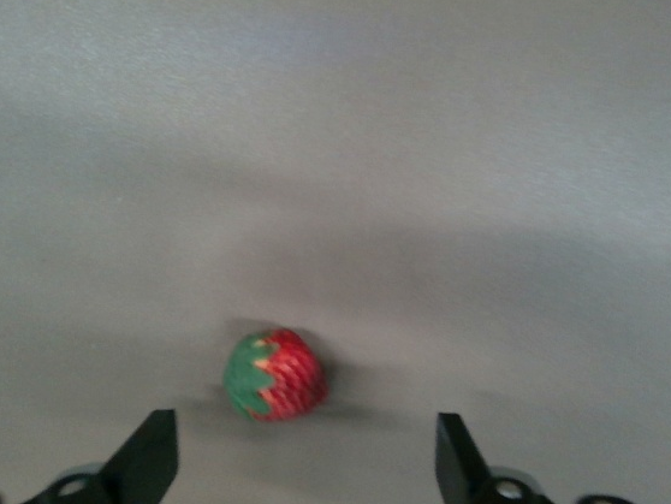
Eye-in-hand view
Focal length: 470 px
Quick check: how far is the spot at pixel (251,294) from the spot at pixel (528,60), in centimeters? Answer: 11.7 centimeters.
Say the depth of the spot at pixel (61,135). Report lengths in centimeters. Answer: 14.7 centimeters.
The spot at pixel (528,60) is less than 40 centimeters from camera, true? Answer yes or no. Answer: Yes.
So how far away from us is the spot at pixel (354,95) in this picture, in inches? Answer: 5.8 inches.
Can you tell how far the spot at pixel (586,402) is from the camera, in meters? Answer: 0.168 meters.
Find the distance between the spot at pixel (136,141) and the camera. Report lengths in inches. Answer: 5.8 inches.
